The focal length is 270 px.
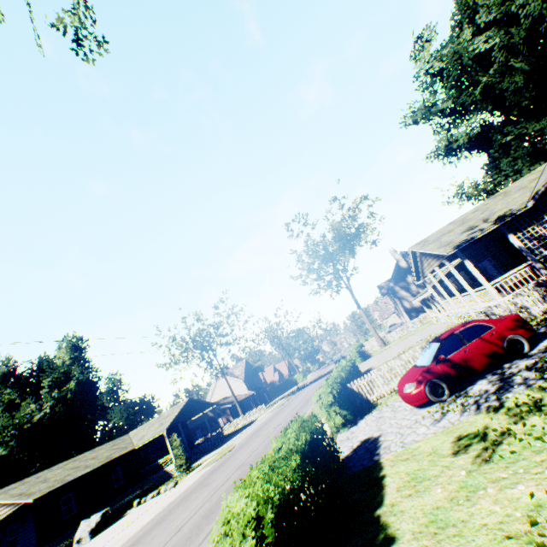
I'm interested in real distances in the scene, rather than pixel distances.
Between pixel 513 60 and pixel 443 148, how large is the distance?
16.0m

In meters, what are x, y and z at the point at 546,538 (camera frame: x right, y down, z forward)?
(3.34, 3.24, 3.35)

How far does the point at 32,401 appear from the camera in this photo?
4031cm

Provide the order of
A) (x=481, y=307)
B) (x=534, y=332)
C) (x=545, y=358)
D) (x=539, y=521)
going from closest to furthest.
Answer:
(x=539, y=521), (x=545, y=358), (x=534, y=332), (x=481, y=307)

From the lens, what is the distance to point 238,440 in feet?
91.1

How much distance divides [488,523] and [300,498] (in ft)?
9.40

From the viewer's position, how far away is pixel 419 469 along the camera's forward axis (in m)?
6.13

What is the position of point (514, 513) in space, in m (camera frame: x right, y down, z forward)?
(3.42, 3.41, 3.89)

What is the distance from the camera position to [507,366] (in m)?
8.89

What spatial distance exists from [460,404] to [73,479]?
31102 mm

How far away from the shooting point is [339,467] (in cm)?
720

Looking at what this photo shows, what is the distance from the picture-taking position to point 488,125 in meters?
42.6

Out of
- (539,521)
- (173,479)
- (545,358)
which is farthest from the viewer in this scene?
(173,479)

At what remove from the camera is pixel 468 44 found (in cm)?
3669

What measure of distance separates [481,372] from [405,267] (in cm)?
3860

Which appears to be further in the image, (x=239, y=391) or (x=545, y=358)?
(x=239, y=391)

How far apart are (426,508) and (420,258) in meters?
19.7

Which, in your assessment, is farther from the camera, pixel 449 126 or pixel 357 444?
pixel 449 126

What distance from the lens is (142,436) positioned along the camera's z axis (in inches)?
1275

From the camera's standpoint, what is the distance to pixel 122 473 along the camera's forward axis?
94.3 feet

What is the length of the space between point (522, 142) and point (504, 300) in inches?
1660

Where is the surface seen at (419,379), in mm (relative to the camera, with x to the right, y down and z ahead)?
(4962, 3623, 9312)

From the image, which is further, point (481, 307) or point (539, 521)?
point (481, 307)
